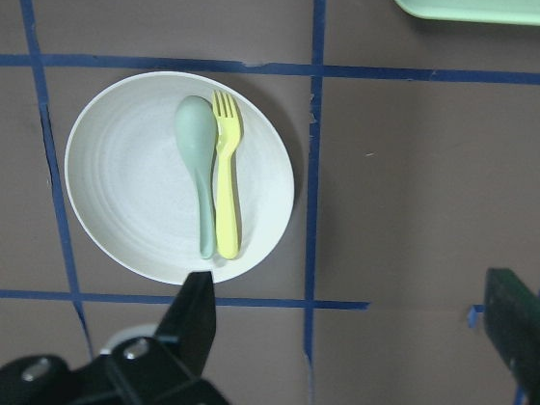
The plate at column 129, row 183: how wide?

20.0 cm.

